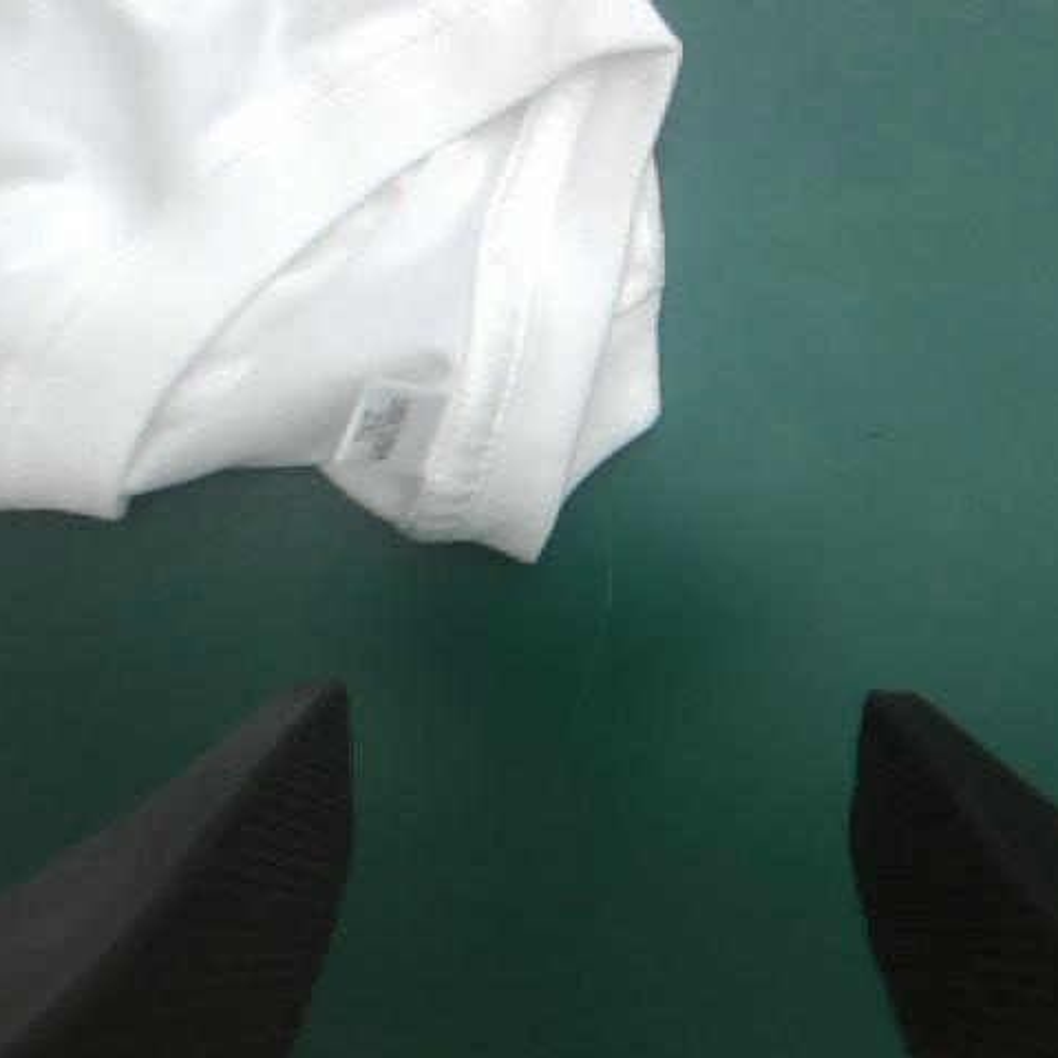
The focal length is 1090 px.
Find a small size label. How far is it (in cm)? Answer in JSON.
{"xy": [389, 431], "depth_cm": 17.7}
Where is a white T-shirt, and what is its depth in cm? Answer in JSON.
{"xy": [345, 237], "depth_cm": 20.5}
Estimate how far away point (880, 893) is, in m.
0.112
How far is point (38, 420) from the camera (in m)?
0.195
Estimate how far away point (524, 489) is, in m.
0.194
